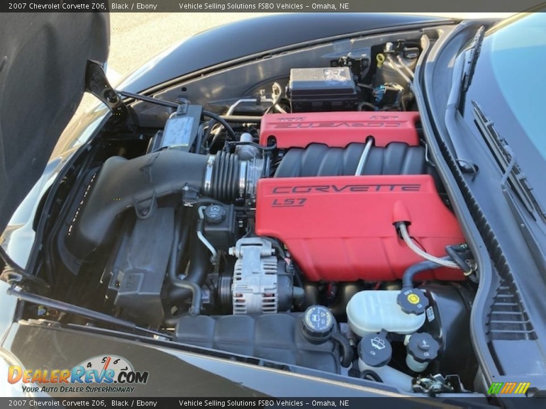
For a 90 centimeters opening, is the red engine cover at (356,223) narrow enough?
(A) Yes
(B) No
A
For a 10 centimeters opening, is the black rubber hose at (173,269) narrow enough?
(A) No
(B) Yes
B
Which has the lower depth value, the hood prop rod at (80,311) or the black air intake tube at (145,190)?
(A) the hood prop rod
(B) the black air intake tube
A
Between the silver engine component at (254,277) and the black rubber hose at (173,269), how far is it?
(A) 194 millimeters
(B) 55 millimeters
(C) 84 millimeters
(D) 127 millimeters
A
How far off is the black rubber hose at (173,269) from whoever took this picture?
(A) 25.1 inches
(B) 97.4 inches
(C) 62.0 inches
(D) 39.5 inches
C
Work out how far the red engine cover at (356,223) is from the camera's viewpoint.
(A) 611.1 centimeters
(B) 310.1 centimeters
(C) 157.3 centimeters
C
